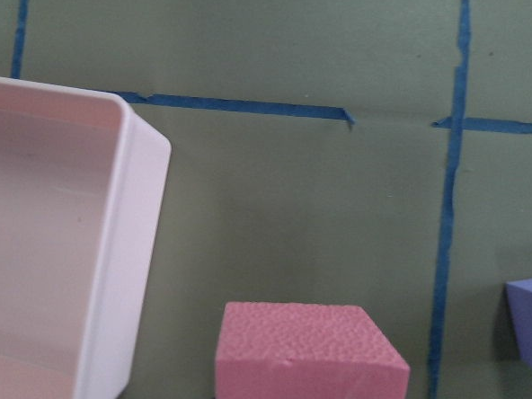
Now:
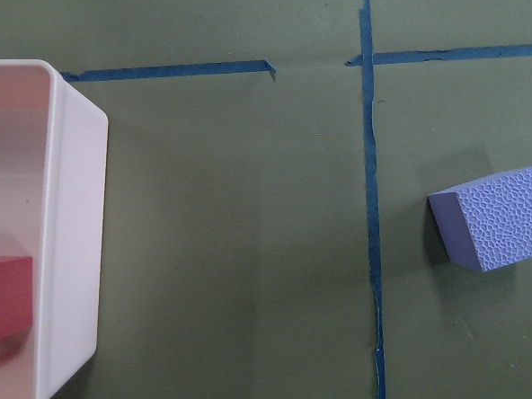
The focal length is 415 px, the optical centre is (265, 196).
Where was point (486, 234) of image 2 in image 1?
out of view
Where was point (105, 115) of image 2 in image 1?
[169, 143]
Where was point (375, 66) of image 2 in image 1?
[464, 132]
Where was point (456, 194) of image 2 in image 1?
out of view
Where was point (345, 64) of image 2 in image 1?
[431, 124]
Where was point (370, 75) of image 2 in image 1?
[458, 141]
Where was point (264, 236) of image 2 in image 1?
[316, 297]
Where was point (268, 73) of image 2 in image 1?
[345, 122]
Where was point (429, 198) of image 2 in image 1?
[506, 286]
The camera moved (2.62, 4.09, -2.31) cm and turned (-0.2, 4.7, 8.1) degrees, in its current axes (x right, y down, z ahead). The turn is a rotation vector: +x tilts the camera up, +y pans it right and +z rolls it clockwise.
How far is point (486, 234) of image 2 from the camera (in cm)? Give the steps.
Same point in image 1: out of view, so can't triangulate
Depth by eye: about 29.9 cm
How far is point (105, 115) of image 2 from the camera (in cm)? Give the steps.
Same point in image 1: (169, 143)
Lens distortion: small
Corrected for the turn = (169, 143) rotated by (0.2, -4.7, -8.1) degrees = (126, 157)
Disparity in y = 157 - 115 = 42 px
Pixels from centre = 157 - 196 = -39 px
Depth = (focal length * move down - pixels from centre * move ahead) / disparity = (415 * 4.09 - (-39) * (-2.31)) / 42 = (1697.35 - 90.09) / 42 = 1607.26 / 42 = 38.3 cm
